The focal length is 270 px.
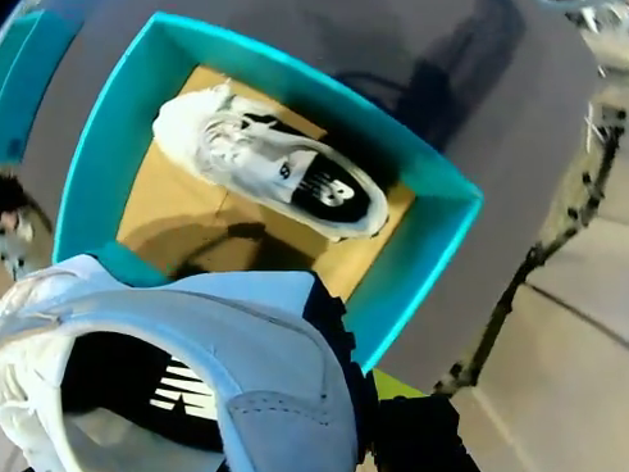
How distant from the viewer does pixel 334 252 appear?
350 mm

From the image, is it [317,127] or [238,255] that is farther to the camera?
[238,255]

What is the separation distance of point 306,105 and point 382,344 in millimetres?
253

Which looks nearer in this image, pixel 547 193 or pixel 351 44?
pixel 351 44

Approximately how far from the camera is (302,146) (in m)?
0.236

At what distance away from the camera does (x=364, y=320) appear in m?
0.288

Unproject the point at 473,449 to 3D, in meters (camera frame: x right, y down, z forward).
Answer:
(0.731, 1.005, 0.818)

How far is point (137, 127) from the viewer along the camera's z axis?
27.0 centimetres

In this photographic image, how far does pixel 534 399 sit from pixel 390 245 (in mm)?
1115

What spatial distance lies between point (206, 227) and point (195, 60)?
234 millimetres

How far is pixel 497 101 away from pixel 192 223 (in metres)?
0.484

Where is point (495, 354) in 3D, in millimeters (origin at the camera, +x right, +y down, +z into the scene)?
(948, 613, 1099)

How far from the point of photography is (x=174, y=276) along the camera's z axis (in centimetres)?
35.0

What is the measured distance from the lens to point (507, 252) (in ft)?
1.185

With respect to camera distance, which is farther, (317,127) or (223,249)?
(223,249)

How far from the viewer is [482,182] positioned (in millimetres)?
341

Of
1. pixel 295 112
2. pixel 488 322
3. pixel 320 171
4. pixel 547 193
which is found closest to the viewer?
pixel 320 171

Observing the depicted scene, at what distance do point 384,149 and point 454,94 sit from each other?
0.606ft

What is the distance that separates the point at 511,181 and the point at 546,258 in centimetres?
124.8

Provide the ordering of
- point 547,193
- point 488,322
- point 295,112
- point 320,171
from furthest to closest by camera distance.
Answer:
point 488,322 > point 547,193 > point 295,112 > point 320,171

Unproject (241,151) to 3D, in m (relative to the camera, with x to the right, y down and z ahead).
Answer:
(-0.068, -0.077, 0.235)

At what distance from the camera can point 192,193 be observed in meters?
0.333

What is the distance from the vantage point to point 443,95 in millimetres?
317
